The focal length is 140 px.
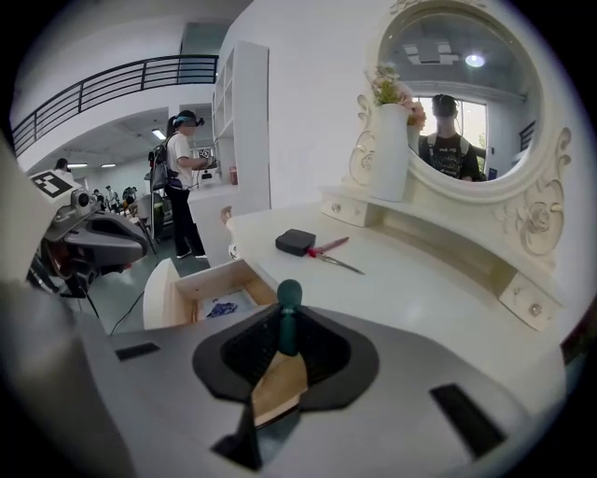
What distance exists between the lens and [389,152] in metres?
0.267

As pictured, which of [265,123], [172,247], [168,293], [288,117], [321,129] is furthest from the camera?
[172,247]

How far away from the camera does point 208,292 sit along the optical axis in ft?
1.055

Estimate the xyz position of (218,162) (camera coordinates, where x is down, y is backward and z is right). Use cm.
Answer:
(-88.2, -140.2, -84.5)

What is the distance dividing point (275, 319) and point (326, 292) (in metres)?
0.112

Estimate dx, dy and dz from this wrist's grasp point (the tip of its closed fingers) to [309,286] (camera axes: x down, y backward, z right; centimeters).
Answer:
(1.6, -9.2, 3.2)

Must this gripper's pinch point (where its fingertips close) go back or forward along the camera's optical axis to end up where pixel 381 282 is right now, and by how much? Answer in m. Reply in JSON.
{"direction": "forward", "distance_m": 0.092}

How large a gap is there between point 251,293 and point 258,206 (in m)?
0.874

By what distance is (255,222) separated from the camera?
16.28 inches

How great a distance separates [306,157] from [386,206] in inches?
20.23

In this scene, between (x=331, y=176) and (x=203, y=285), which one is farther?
(x=331, y=176)

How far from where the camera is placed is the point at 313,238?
281 mm

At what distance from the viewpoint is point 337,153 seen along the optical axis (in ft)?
1.631

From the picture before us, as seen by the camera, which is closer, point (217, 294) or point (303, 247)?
point (303, 247)

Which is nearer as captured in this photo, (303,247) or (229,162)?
(303,247)

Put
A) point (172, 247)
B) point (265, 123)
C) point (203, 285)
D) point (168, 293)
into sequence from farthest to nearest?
point (172, 247)
point (265, 123)
point (203, 285)
point (168, 293)

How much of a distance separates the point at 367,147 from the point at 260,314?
51.8 cm

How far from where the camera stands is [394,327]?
0.132 meters

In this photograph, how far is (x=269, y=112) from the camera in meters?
0.795

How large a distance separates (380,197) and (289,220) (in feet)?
0.854

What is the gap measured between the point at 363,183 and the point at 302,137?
43.1cm

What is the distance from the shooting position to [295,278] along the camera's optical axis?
212 millimetres

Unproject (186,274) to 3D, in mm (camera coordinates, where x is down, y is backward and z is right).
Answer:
(374, -1249, -1109)

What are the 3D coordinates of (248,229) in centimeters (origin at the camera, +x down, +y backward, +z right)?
(-2.7, -37.4, -11.9)

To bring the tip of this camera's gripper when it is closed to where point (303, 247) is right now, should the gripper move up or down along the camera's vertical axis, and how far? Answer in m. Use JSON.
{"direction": "up", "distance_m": 0.037}

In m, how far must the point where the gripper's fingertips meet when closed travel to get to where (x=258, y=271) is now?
0.143

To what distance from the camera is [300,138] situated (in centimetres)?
64.1
